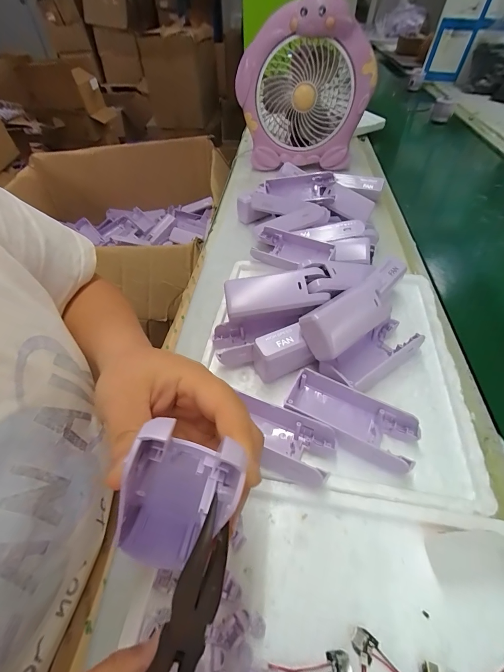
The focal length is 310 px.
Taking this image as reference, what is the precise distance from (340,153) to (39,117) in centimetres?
220.8

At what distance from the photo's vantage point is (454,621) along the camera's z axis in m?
0.20

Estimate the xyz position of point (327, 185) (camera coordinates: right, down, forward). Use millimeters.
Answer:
(118, -238, 474)

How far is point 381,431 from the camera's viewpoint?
281mm

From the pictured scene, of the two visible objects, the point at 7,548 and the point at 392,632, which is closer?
the point at 7,548

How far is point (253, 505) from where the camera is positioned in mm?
250

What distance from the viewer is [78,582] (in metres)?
0.22

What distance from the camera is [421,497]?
0.799 feet

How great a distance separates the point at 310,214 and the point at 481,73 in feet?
4.12

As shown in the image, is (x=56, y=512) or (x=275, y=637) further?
(x=275, y=637)

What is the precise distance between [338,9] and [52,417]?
27.51 inches

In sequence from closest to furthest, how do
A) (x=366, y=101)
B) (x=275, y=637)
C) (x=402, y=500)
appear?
(x=275, y=637), (x=402, y=500), (x=366, y=101)

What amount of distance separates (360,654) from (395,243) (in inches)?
19.12

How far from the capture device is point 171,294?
54.8 centimetres

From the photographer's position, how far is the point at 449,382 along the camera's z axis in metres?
0.31

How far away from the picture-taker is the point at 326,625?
20.5 cm

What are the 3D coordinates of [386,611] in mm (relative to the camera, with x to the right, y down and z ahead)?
(85, 172, 208)

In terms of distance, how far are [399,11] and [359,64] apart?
6.672ft

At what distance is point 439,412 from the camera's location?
29.1 centimetres

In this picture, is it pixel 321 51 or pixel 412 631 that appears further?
pixel 321 51

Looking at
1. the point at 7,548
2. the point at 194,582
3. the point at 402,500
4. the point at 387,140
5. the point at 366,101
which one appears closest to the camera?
the point at 194,582

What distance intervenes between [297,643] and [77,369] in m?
0.22

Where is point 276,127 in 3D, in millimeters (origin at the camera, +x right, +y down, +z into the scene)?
(57, -484, 690)
